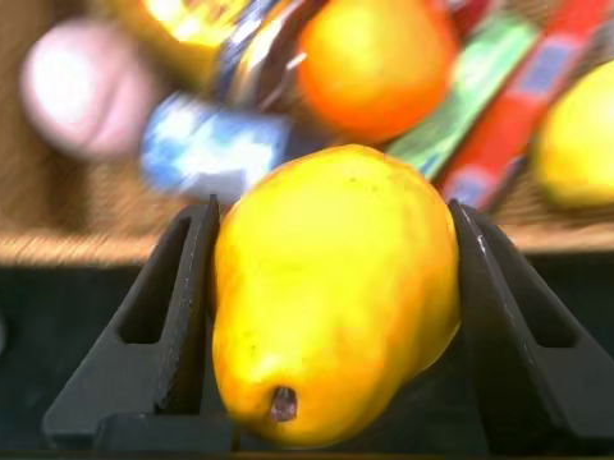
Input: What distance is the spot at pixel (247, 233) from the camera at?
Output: 9.8 centimeters
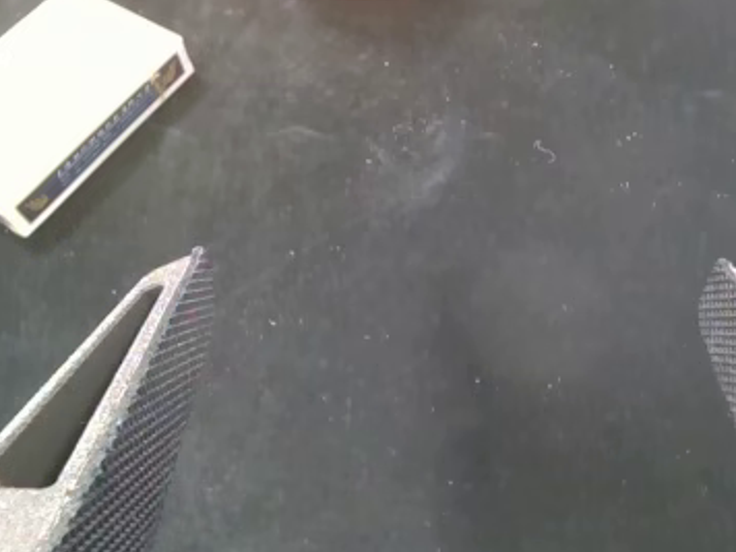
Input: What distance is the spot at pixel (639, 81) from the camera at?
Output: 38.6 centimeters
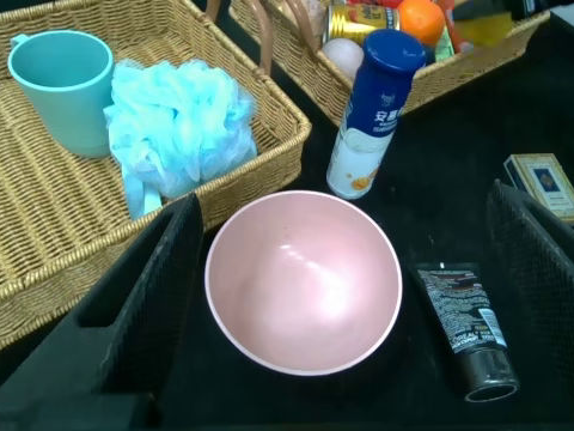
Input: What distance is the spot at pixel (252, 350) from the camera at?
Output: 28.6 centimeters
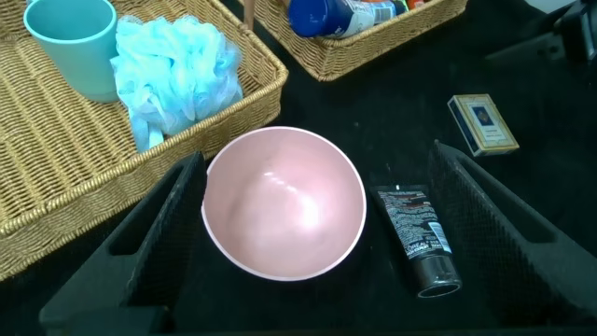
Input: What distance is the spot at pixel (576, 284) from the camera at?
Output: 6.5 centimeters
